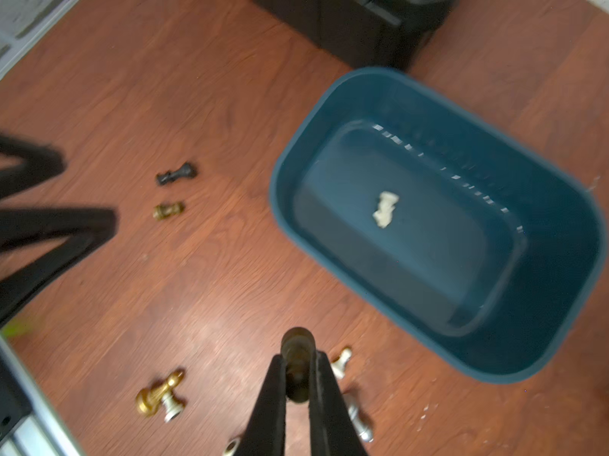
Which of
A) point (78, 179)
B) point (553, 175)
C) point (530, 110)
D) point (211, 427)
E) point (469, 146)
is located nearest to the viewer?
point (553, 175)

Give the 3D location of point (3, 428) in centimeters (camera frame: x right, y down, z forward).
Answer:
(-30.4, 19.1, 25.8)

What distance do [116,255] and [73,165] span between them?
125 millimetres

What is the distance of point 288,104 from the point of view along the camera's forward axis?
301mm

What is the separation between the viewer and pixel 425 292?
259 mm

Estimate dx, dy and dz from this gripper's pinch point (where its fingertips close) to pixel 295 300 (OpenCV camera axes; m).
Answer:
(-0.010, 0.022, 0.175)

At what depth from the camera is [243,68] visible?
1.028ft

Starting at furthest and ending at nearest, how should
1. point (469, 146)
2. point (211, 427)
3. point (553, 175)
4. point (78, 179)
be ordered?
point (78, 179) > point (211, 427) > point (469, 146) > point (553, 175)

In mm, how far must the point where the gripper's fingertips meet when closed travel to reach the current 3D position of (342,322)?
177

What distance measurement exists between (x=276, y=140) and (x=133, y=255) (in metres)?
0.20

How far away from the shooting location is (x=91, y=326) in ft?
0.93

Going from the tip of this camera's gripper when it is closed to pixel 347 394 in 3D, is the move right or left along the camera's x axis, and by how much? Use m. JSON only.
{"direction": "right", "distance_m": 0.042}

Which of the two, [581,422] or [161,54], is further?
[161,54]

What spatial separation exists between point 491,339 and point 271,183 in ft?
0.76

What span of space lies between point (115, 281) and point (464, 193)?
390 millimetres

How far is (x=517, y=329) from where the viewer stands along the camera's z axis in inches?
8.38

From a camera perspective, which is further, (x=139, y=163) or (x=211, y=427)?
(x=139, y=163)

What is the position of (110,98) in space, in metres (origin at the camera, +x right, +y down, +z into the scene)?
(-0.246, -0.153, 0.320)

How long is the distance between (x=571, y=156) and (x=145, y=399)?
1.660 feet

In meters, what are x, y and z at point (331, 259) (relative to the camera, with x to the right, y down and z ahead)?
(0.028, 0.031, 0.267)

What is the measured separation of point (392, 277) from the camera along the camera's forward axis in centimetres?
26.2

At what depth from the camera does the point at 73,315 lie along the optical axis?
0.28 meters

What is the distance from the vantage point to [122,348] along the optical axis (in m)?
0.28

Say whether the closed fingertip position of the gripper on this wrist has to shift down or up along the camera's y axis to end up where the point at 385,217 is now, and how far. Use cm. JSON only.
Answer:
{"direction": "up", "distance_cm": 5.9}

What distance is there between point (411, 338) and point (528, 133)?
245 mm

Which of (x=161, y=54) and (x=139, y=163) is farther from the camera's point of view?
(x=161, y=54)

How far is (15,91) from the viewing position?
1.101 ft
